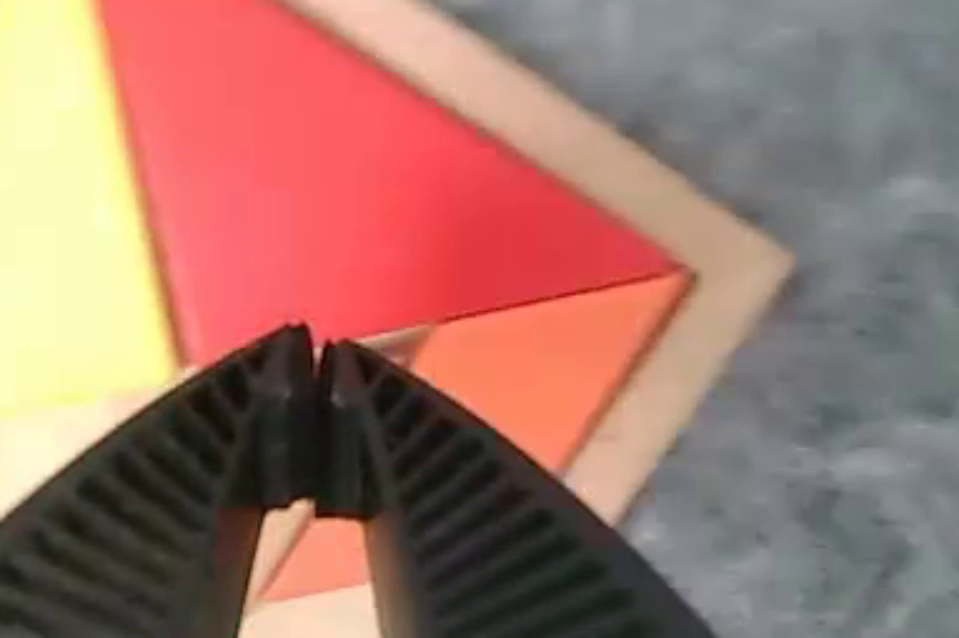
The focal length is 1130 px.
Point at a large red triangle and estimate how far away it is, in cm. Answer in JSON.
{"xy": [316, 193], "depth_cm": 15.6}
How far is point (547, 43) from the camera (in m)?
0.165
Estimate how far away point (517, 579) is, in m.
0.092
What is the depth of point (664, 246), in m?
0.157
